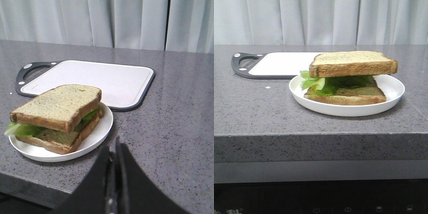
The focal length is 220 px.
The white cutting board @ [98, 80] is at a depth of 58.1 cm.
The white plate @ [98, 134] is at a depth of 38.8 cm.
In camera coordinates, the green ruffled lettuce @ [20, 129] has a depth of 35.7 cm.
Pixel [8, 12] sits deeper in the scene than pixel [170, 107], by 47.5 cm.
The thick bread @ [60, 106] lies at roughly 35.6 cm from the camera.
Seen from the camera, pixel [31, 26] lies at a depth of 93.4 cm.
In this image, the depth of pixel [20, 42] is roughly 97.0 cm.
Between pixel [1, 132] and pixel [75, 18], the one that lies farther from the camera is pixel [75, 18].
